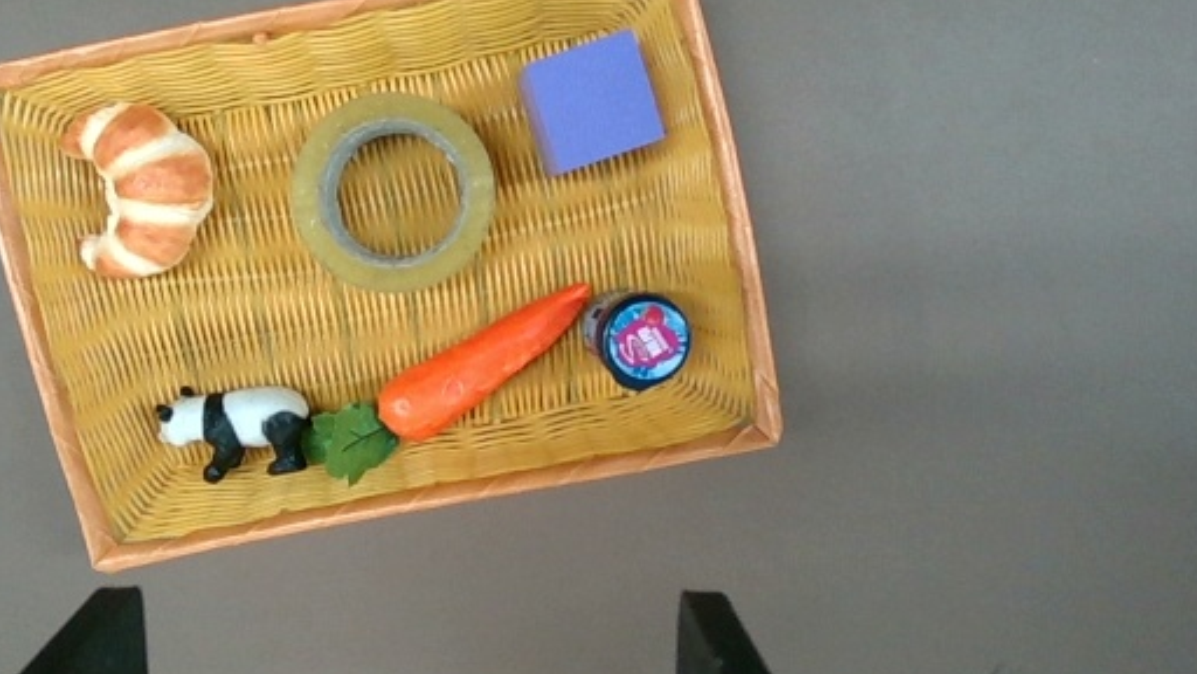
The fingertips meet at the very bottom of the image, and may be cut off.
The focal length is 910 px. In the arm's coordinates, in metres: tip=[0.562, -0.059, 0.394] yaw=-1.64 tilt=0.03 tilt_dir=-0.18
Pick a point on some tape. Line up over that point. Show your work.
Tape: pixel (466, 209)
Going straight down, the gripper lands at: (449, 374)
Gap right in the image ≈ 0.011 m
Gap up in the image ≈ 0.093 m
Image right, in the arm's axes = (cos(yaw), sin(yaw)) = (cos(-1.64), sin(-1.64)) = (-0.069, -0.998)
Image up, in the arm's axes = (-sin(yaw), cos(yaw)) = (0.998, -0.069)
Move = gap right · image right + gap up · image up = 0.011 · (-0.069, -0.998) + 0.093 · (0.998, -0.069) = (0.092, -0.017) m
Goal = tip + move = (0.562, -0.059) + (0.092, -0.017) = (0.654, -0.076) m
Distance to move = √(0.092² + (-0.017)²) = 0.094 m
Lined up to begin with (within 0.02 m)? 0.094 ≥ 0.02, so no
